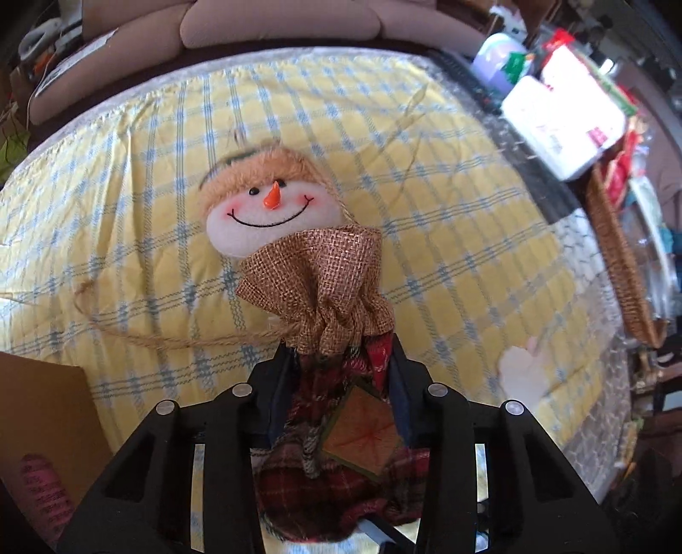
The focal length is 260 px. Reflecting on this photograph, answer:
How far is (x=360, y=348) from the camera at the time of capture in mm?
109

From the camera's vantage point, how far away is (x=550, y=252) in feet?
0.715

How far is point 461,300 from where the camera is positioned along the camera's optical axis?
17.8 centimetres

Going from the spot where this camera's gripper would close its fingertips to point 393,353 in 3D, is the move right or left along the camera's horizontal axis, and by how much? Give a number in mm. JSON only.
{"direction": "right", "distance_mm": 22}

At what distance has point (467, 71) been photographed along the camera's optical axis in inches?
12.24

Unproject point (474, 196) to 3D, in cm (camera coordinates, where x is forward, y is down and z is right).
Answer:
(21.9, -7.4, 12.9)

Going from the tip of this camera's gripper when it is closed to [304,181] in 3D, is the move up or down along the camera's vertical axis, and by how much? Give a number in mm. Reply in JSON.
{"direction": "up", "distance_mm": 87}

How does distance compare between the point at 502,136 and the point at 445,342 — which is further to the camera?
the point at 502,136

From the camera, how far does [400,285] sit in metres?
0.173

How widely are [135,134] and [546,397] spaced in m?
0.457

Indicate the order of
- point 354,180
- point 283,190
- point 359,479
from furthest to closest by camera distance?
point 354,180 > point 283,190 > point 359,479

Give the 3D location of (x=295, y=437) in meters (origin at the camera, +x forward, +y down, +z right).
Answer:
(0.106, 0.077, -0.020)

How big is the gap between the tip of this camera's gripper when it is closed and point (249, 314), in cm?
5.6

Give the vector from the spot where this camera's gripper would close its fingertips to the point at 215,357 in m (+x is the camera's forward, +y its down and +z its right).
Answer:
(0.004, 0.013, -0.071)

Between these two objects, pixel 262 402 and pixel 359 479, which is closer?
pixel 262 402

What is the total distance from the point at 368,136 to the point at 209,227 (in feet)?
0.543

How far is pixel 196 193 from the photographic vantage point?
17.0 centimetres

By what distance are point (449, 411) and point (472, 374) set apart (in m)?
0.115

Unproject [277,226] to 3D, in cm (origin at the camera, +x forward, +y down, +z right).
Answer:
(13.2, -2.5, -3.2)

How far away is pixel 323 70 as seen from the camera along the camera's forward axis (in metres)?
0.256

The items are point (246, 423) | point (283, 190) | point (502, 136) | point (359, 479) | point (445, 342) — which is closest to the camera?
point (246, 423)

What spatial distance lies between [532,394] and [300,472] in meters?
0.190

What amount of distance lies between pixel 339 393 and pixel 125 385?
135 mm

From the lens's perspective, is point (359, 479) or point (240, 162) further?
point (240, 162)

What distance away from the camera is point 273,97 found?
218 mm

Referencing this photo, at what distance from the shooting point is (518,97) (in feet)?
0.883

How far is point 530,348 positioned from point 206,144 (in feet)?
1.079
